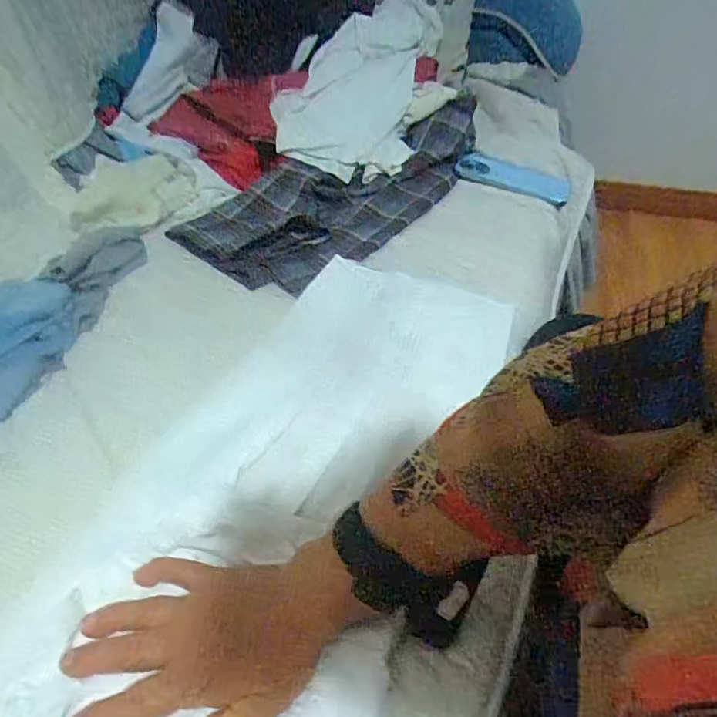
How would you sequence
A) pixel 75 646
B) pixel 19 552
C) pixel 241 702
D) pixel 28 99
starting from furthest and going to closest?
pixel 28 99 > pixel 19 552 > pixel 75 646 > pixel 241 702

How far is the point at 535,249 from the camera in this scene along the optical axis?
2.496ft

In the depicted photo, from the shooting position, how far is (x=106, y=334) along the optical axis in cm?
52.8

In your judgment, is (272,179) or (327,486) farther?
(272,179)

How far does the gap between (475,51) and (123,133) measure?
609 mm

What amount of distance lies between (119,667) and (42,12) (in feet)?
2.664

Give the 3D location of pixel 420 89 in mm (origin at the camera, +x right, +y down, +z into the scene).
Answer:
(94, -406, 792)

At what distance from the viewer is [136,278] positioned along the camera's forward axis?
583 millimetres

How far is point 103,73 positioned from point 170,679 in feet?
2.782

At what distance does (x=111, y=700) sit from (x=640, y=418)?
326 millimetres

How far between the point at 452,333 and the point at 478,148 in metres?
0.369

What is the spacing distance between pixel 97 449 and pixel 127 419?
0.036m

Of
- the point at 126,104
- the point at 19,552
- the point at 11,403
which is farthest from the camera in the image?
the point at 126,104

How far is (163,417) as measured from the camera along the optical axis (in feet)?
1.486

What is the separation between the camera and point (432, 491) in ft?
0.939

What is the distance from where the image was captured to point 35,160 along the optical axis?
67.9 cm

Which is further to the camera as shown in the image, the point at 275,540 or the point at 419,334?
the point at 419,334

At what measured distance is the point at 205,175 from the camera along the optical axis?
2.419ft

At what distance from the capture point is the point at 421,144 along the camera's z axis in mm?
758

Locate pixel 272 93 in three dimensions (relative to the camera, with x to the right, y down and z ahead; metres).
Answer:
(-0.131, -0.402, 0.797)

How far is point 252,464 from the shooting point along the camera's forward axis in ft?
1.357

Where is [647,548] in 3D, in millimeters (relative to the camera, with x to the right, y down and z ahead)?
(125, 83, 228)
